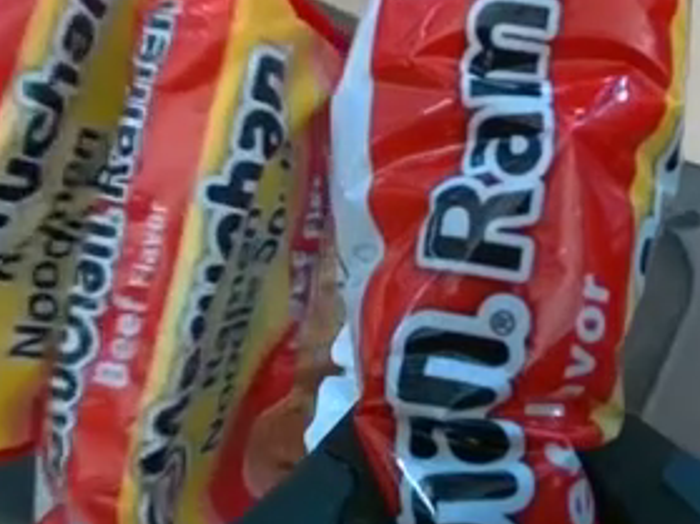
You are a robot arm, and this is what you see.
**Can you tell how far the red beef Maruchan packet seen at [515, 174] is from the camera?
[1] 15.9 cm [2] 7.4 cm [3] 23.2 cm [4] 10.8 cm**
[2]

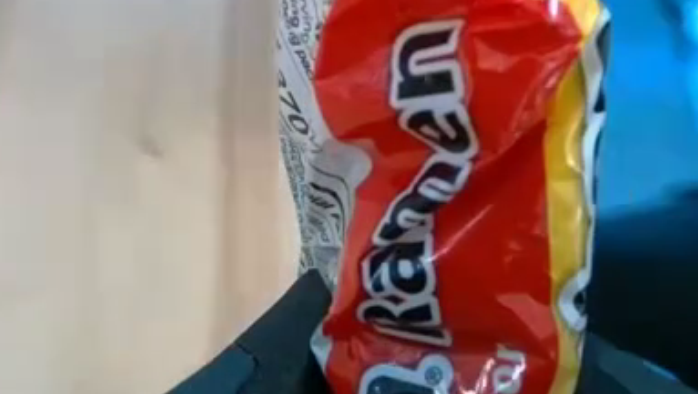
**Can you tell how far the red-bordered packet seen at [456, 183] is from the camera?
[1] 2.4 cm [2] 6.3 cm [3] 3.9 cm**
[2]

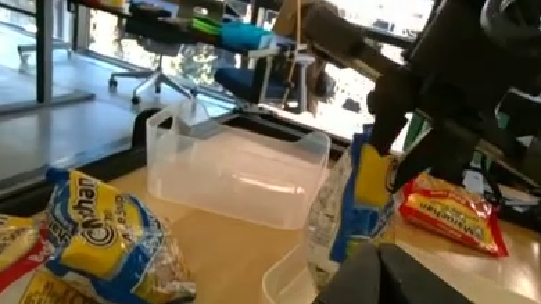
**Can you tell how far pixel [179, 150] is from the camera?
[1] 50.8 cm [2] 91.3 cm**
[1]

